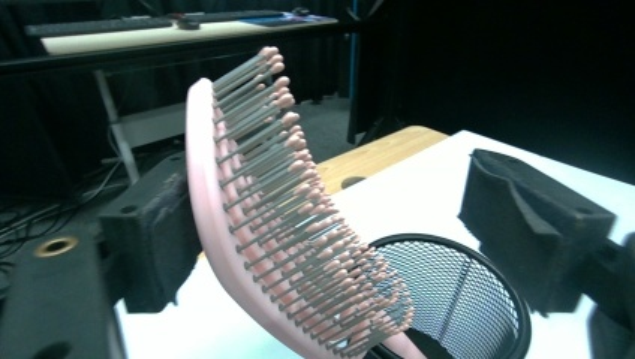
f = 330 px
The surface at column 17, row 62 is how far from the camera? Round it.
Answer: approximately 2 feet
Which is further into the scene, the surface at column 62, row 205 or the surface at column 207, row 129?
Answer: the surface at column 62, row 205
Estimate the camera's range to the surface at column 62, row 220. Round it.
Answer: approximately 5 feet
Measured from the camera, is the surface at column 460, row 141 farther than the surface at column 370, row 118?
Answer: nope
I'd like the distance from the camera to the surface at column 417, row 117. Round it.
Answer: approximately 5 feet
